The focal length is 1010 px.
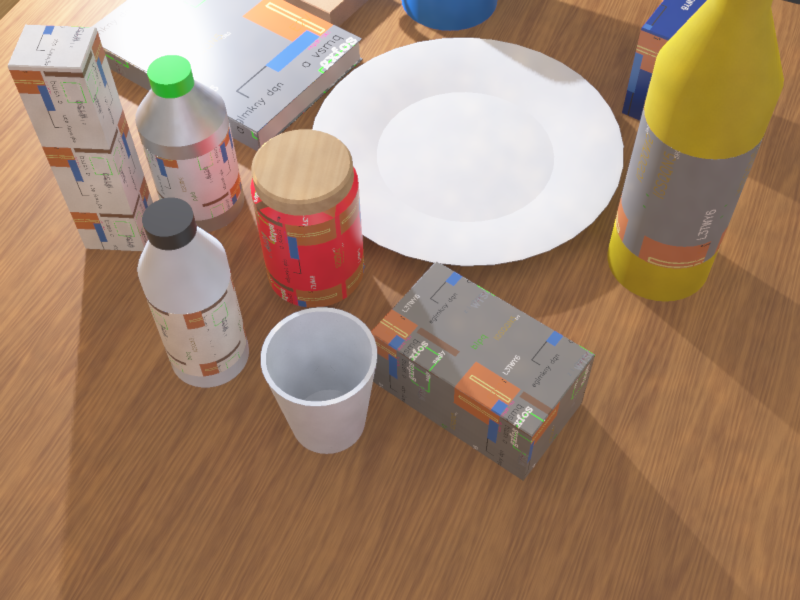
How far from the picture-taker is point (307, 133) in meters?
0.674

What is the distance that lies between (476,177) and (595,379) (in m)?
0.200

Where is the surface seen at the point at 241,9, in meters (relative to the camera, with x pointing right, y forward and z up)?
(-0.141, 0.896, 0.259)

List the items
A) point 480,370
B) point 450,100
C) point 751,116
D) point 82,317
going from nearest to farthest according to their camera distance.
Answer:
1. point 751,116
2. point 480,370
3. point 82,317
4. point 450,100

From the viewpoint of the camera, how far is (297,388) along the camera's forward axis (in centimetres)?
67.3

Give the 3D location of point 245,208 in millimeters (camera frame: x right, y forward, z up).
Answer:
(-122, 792, 72)

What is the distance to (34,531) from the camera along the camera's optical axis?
2.094 ft

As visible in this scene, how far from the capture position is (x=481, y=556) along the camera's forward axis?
0.625 meters

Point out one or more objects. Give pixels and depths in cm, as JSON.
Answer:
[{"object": "jar", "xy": [308, 217], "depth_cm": 65.3}, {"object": "box", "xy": [83, 132], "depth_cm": 66.5}]

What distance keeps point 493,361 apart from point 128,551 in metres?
0.258

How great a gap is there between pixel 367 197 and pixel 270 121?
0.111 m

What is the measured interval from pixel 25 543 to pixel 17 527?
0.043 feet

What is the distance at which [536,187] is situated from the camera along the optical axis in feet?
2.612

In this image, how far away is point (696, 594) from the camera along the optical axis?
0.610 metres

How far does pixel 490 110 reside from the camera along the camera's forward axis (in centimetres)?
84.6

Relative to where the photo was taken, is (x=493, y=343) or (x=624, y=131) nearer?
(x=493, y=343)

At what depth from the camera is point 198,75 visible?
2.780ft

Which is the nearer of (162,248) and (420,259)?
(162,248)
